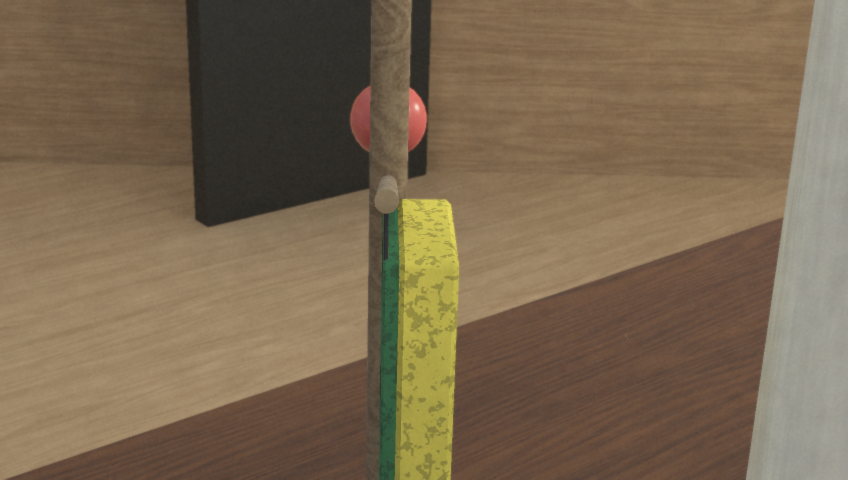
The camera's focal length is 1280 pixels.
the sponge at pixel (418, 342) distance from lens - 0.48 metres.
the point at (353, 408) distance from lens - 0.93 metres.
the point at (786, 303) distance from lens - 0.40 metres.
the point at (174, 149) distance from lens - 3.31 metres.
the point at (531, 115) distance from lens - 3.29 metres.
